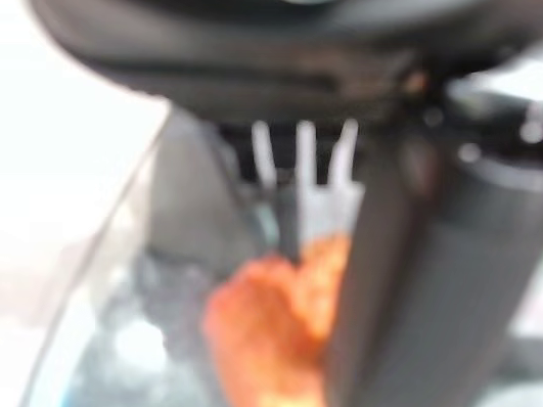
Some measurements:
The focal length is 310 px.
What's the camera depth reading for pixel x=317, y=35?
5 cm.

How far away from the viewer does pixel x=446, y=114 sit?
6 cm.

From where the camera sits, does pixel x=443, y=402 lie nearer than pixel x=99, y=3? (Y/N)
N.

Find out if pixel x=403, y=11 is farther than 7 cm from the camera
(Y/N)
N.

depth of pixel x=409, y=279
7 cm.

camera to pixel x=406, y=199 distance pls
7 cm.

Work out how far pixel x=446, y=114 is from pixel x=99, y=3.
6 cm.

